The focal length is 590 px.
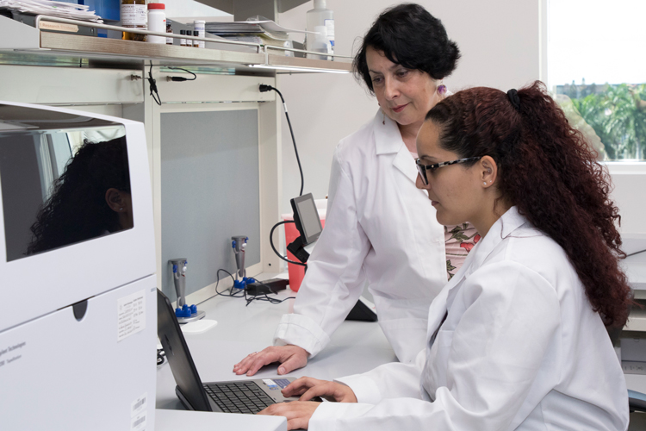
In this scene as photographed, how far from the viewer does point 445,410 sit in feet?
2.94

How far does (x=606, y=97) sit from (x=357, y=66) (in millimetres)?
2304

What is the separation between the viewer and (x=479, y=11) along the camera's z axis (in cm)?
294

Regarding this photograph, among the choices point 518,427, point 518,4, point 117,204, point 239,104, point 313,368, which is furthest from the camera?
point 518,4

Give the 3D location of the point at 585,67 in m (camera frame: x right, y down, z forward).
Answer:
(1.46, -0.82, 3.30)

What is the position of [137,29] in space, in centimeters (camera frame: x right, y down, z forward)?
(-34, -34, 110)

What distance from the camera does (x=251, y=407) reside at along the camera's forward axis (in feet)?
3.72

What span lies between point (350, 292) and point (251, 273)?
2.79 feet

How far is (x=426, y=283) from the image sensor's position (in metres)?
1.43

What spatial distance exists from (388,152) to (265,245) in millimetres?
1031

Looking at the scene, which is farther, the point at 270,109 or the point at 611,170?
the point at 611,170

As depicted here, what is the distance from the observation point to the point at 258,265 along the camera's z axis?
2.38m

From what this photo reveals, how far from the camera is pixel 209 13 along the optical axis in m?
2.23

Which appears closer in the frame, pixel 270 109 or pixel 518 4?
pixel 270 109

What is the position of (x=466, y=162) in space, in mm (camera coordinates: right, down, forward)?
(245, -91, 1016)

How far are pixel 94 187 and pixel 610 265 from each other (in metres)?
0.79

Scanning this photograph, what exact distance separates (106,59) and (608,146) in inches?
114

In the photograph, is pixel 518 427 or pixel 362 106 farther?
pixel 362 106

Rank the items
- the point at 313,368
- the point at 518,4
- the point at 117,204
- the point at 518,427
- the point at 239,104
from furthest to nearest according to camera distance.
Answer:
the point at 518,4 → the point at 239,104 → the point at 313,368 → the point at 518,427 → the point at 117,204

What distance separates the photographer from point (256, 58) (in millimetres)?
1538

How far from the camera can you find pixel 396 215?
1456 millimetres

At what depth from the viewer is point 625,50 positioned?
10.7ft

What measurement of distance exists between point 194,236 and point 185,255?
0.25ft
